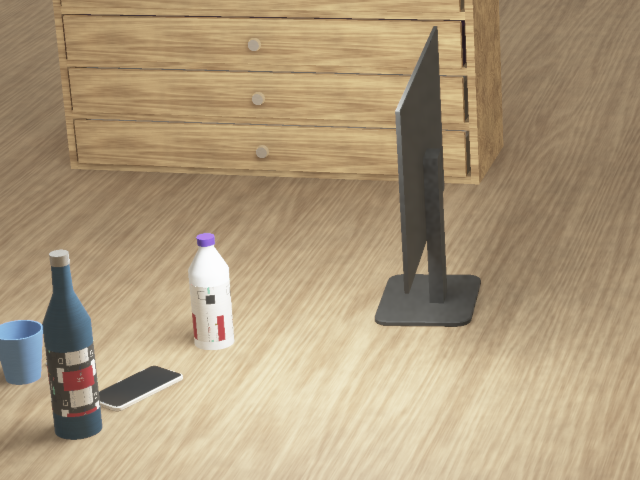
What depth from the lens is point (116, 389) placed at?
136.11 inches

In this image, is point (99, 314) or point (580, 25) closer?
point (99, 314)

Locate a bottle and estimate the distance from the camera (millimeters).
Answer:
(210, 297), 3569 millimeters

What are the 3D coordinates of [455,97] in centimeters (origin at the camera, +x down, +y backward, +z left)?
(-28.8, -424.4, -27.4)

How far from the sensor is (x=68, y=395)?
10.766 feet

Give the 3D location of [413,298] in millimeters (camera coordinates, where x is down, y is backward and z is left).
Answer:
(104, -3738, -166)

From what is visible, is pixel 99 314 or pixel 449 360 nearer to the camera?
pixel 449 360

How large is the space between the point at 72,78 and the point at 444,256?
112.6 cm

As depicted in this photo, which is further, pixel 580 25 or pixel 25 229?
pixel 580 25

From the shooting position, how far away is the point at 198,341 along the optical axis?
3610 mm

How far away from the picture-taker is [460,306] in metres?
3.69

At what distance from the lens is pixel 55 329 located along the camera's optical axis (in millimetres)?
3245

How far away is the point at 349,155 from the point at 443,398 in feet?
3.56

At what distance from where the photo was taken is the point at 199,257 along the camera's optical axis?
3.56 m

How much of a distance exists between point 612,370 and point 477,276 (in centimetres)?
45.8

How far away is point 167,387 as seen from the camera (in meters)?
3.47

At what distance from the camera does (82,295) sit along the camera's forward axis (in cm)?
387.5

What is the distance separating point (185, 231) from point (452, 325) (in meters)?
0.74
